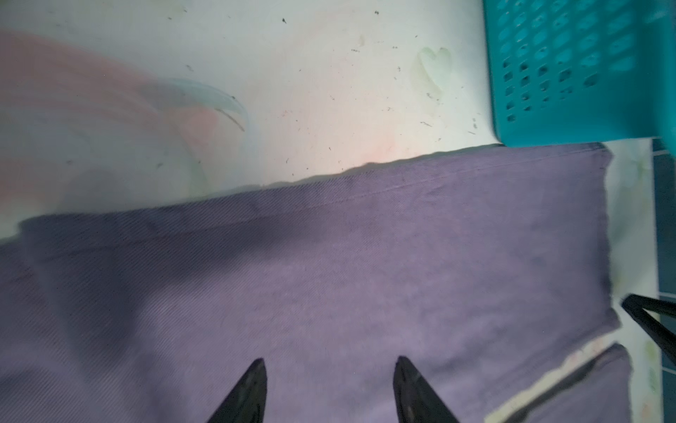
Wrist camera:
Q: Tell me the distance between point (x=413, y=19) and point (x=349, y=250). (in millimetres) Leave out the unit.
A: 169
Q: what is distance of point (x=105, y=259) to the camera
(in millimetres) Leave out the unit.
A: 115
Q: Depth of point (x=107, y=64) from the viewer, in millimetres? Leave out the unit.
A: 113
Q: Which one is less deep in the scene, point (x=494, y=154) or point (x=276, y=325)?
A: point (x=276, y=325)
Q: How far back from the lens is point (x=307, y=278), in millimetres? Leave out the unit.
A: 154
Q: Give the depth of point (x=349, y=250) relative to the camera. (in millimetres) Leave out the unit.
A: 164
